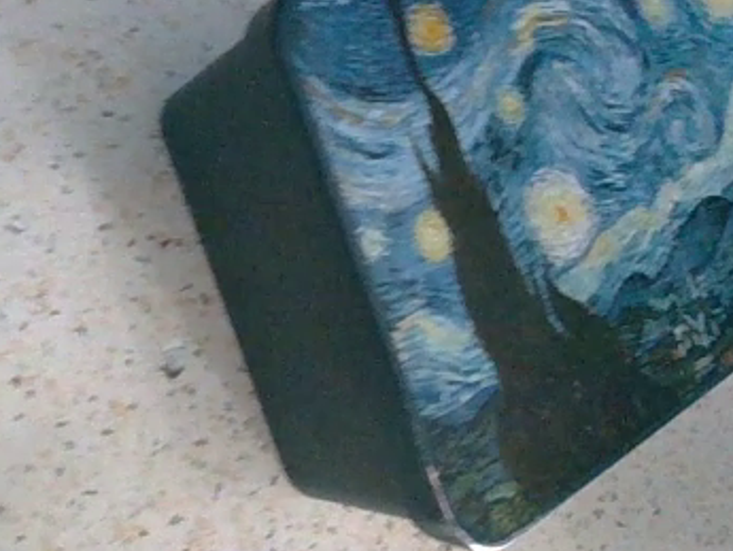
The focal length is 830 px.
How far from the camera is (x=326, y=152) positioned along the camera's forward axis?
0.168 meters

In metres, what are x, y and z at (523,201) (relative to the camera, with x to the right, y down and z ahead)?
(0.037, -0.018, 0.197)

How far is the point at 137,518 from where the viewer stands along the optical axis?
213mm

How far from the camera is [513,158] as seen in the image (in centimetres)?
19.6

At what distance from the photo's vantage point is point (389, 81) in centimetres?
17.8

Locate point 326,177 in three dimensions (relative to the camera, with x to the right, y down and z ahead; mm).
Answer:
(-8, -20, 169)

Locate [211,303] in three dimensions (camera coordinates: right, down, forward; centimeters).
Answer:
(-4.3, 0.8, 23.0)

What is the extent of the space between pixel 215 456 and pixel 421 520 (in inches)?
2.70

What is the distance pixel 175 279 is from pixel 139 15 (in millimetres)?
75

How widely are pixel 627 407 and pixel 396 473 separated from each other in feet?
0.211

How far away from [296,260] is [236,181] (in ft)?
0.088

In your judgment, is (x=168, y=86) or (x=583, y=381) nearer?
(x=583, y=381)

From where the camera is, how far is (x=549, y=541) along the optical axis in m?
0.290

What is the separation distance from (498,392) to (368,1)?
0.090m

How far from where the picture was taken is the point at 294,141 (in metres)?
0.173

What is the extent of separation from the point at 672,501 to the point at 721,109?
0.159m

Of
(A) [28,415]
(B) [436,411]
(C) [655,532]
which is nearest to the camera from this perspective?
(B) [436,411]

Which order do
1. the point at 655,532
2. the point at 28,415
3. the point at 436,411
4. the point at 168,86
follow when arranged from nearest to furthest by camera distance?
1. the point at 436,411
2. the point at 28,415
3. the point at 168,86
4. the point at 655,532

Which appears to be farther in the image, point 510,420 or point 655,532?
point 655,532

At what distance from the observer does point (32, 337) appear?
20.3 centimetres

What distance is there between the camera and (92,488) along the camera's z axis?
0.207 meters

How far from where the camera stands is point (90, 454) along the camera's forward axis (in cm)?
20.8

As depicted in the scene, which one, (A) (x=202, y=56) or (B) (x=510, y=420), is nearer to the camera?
(B) (x=510, y=420)
